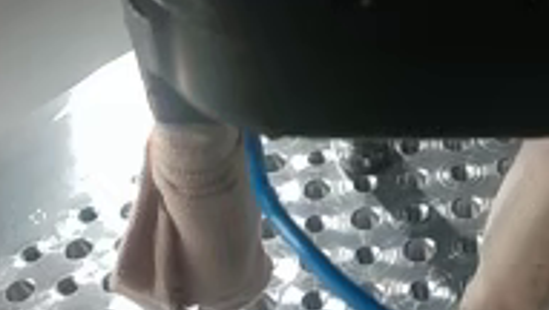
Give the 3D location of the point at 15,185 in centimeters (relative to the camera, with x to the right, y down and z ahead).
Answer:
(-8.3, 1.0, 28.7)

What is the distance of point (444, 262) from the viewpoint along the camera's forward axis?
0.226 m

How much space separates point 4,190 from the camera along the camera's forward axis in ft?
0.942

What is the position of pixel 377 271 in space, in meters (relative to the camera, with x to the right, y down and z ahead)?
(0.027, 0.031, 0.229)

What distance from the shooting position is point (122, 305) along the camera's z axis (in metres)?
0.239

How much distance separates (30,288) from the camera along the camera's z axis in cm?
25.1

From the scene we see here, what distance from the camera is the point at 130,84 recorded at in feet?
1.042

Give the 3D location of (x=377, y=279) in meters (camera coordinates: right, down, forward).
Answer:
(0.027, 0.033, 0.226)

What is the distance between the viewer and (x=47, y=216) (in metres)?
0.273

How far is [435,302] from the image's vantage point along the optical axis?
21.7 centimetres

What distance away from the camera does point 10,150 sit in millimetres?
302

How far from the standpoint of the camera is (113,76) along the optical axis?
324 mm

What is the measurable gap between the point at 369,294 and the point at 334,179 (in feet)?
0.154

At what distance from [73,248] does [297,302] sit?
0.243 feet
